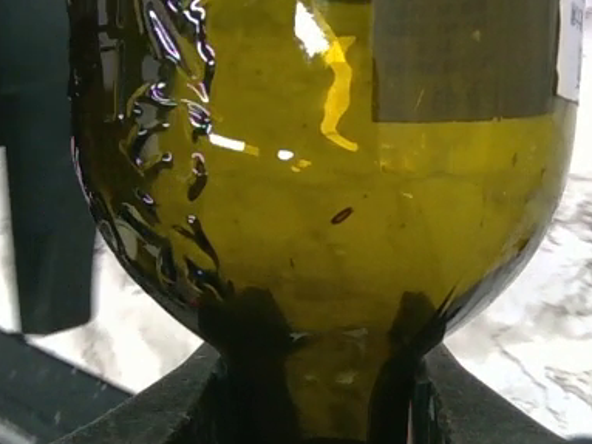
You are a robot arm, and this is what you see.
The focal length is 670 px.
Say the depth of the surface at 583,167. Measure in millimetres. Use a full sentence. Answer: The surface at 583,167 has a depth from the camera of 334 mm.
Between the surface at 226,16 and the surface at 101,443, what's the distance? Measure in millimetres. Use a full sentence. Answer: In the real scene, the surface at 226,16 and the surface at 101,443 are separated by 52 mm, point to point.
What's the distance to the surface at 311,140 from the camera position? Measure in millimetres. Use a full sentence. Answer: The distance between the lens and the surface at 311,140 is 83 mm.
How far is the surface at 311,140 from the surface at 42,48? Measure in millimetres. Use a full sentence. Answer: Between the surface at 311,140 and the surface at 42,48, the distance is 110 mm.
